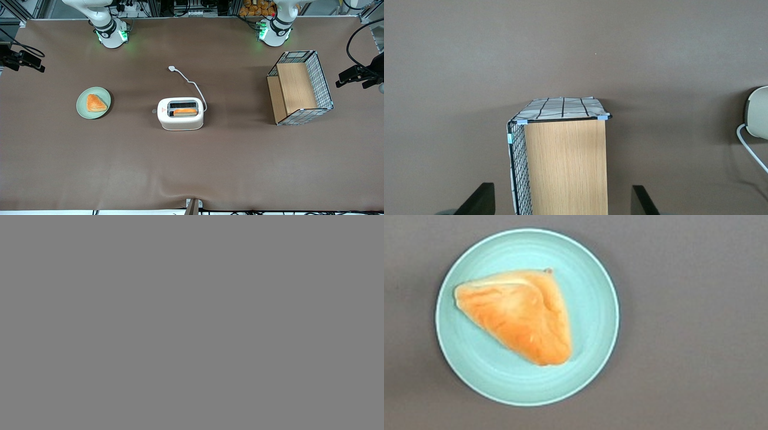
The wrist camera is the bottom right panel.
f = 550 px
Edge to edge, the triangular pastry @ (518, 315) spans 10.7 cm.
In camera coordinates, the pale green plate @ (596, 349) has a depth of 61.9 cm.
